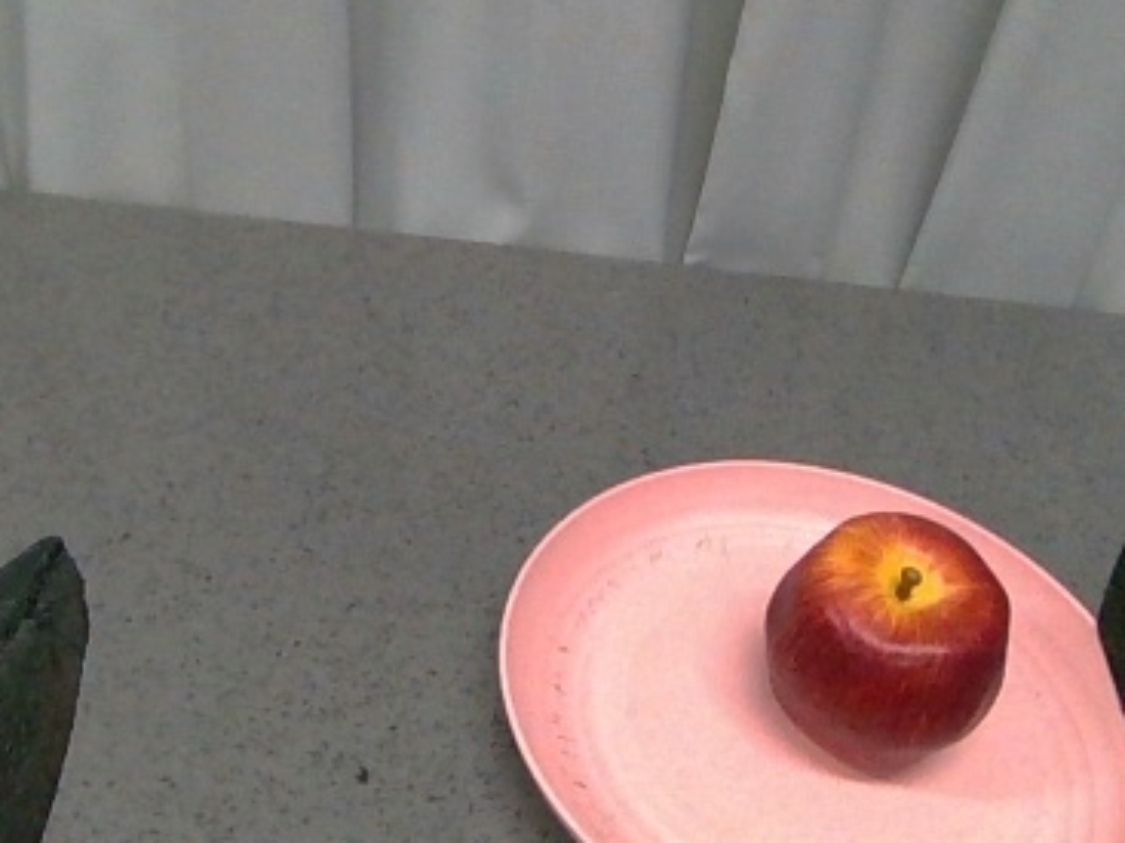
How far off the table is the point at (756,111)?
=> ~10.8 cm
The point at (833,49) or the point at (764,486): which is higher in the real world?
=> the point at (833,49)
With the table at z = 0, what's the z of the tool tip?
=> ~27.8 cm
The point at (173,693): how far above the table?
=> ~0.0 cm
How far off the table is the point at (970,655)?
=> ~7.0 cm
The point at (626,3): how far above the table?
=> ~15.6 cm
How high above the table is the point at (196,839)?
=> ~0.0 cm
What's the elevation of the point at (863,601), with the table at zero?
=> ~7.6 cm
